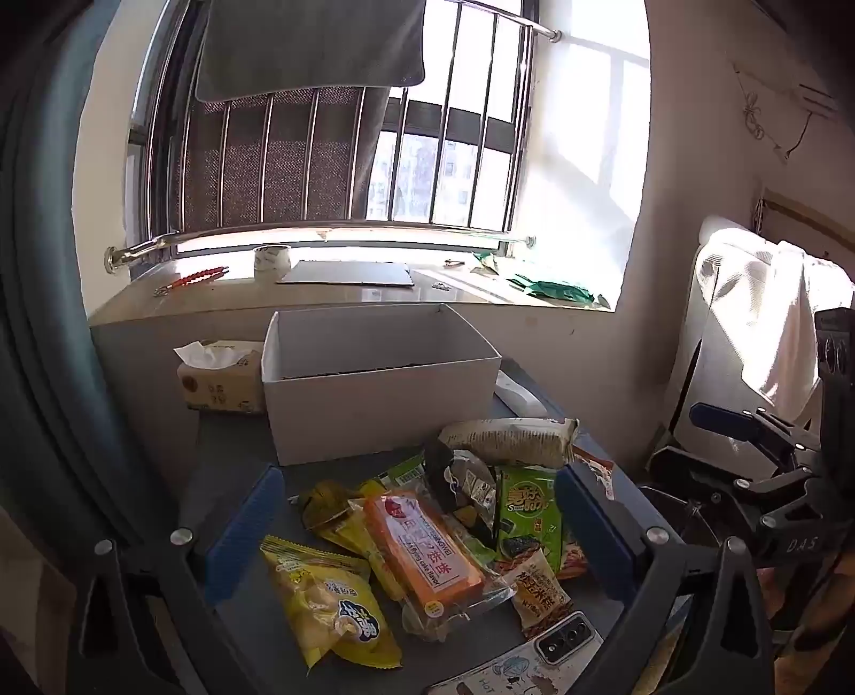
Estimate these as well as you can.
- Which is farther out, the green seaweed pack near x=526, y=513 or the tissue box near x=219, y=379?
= tissue box
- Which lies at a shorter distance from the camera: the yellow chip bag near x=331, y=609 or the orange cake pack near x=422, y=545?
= yellow chip bag
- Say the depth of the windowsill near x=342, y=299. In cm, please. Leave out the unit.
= 54.3
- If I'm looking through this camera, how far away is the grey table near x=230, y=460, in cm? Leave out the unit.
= 35.1
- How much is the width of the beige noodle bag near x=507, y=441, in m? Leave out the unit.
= 0.051
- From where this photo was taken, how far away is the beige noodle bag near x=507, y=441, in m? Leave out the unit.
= 0.345
